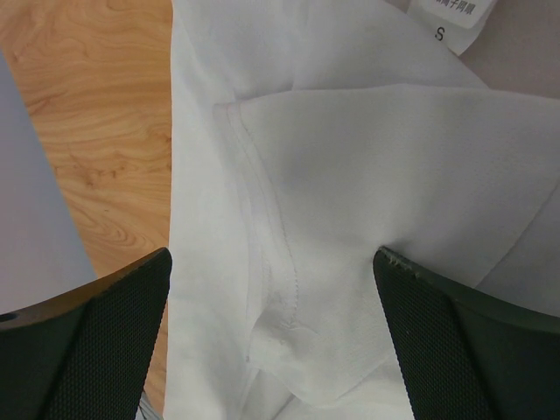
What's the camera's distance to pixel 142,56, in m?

0.205 m

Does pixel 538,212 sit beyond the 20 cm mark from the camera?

no

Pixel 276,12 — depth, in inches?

5.2 in

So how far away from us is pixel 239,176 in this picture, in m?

0.179 m

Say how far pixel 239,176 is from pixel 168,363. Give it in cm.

29.3 cm

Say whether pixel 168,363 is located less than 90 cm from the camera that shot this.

yes

